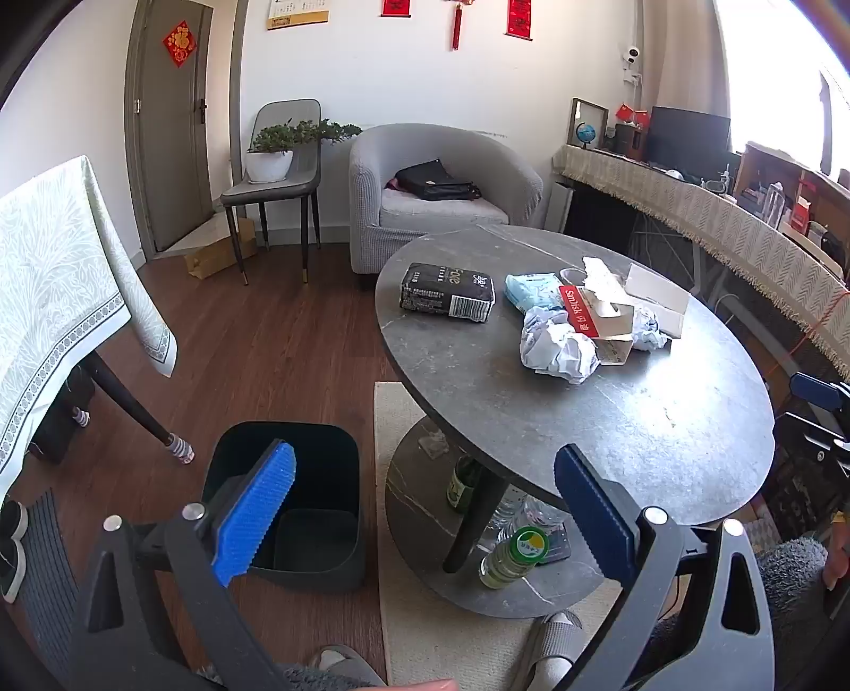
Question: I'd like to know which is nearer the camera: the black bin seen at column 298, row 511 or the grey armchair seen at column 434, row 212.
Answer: the black bin

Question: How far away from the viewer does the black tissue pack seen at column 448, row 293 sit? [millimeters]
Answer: around 248 millimeters

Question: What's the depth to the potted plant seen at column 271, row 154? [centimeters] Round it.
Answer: around 106 centimeters

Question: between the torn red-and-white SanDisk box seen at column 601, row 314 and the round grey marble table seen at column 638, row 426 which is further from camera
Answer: the torn red-and-white SanDisk box

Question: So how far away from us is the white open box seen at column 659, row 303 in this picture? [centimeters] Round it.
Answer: around 26 centimeters

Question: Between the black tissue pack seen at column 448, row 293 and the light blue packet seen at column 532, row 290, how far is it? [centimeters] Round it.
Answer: around 8 centimeters

